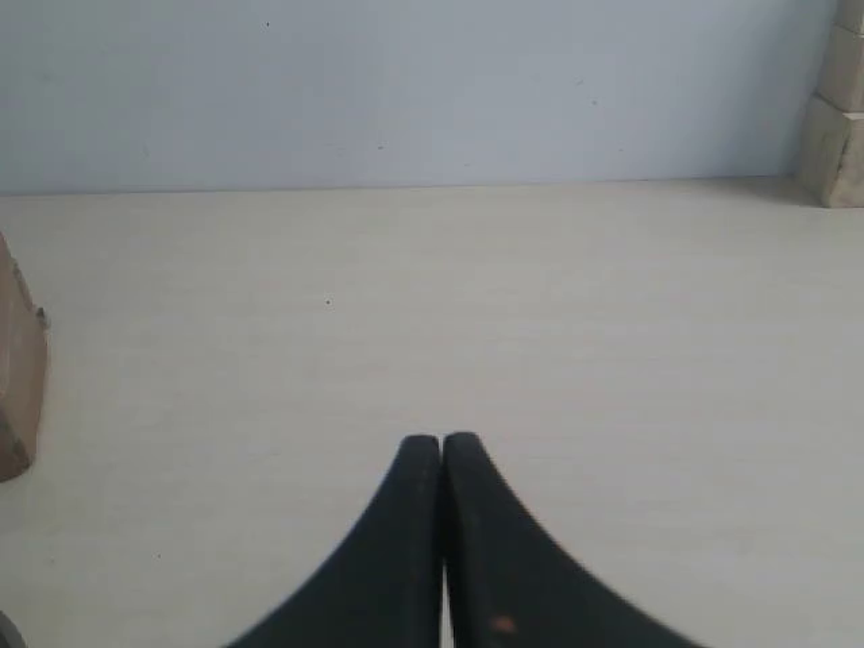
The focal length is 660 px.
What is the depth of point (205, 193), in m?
0.668
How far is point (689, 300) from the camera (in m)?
0.489
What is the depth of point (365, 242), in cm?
57.4
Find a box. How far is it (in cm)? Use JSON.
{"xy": [832, 142], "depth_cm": 57.9}
